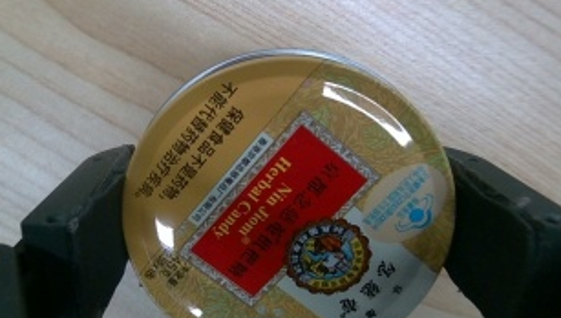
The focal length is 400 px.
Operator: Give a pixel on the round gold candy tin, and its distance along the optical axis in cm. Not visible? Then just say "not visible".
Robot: (291, 211), 8 cm
